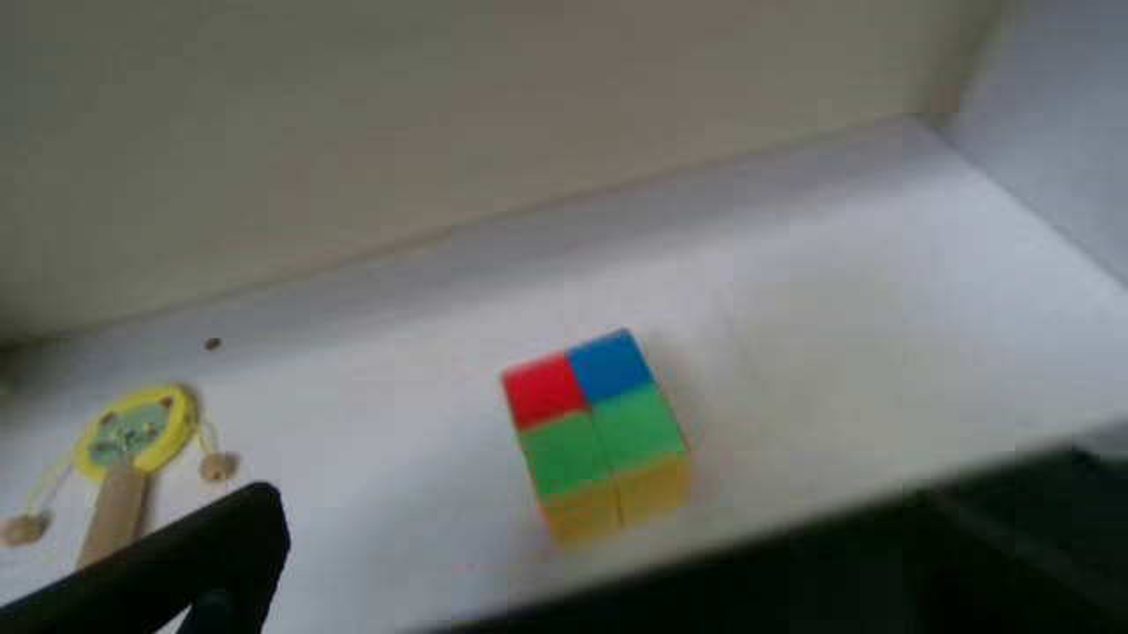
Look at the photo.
> Please work out how wide the colour cube @ column 598, row 432 is.
It measures about 5.1 cm.
> What distance separates the colour cube @ column 598, row 432 from the camera?
Somewhere near 19.1 cm.
> Distance of the flat yellow rattle drum @ column 124, row 448 from the lens?
26.1 cm.
